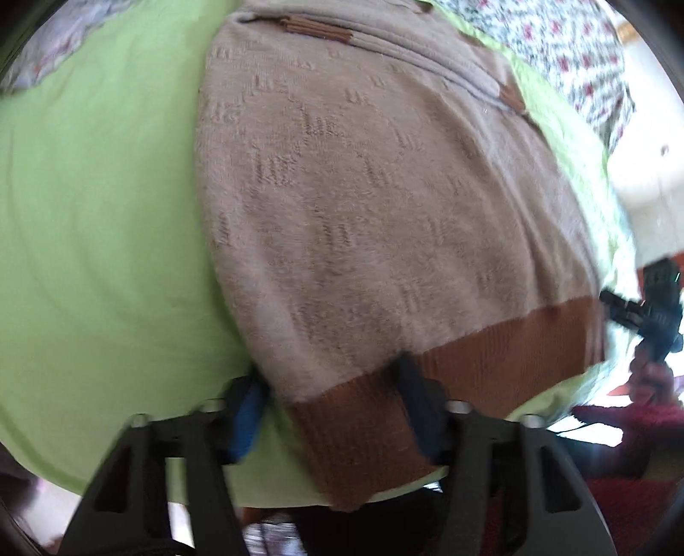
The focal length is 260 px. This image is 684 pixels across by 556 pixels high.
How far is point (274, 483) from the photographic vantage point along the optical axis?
0.374ft

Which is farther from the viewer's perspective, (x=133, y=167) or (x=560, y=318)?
(x=560, y=318)

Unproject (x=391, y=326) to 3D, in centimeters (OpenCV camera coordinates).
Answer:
(2.9, 2.2, 14.1)

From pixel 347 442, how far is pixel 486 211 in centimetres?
18.9

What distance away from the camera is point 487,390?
0.145 metres

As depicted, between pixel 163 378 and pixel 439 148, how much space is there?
24.9 cm

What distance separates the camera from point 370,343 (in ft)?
0.455

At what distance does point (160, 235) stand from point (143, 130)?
3.53 inches

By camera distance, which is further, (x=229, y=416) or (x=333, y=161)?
(x=333, y=161)

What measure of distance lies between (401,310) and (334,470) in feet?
0.319

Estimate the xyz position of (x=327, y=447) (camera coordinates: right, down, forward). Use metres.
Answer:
(-0.005, 0.083, 0.118)

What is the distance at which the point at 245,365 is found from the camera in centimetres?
12.5

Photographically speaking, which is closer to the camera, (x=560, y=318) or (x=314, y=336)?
(x=314, y=336)

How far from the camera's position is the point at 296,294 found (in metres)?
0.137

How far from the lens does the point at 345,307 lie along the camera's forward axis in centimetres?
13.8

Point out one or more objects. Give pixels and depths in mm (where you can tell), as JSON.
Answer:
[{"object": "beige knit sweater", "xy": [385, 205], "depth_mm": 155}, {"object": "green sheet", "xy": [98, 205]}, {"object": "brown ribbed hem", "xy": [505, 355], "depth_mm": 154}]

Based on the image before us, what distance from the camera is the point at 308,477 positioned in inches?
4.67

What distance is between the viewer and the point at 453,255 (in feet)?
0.542
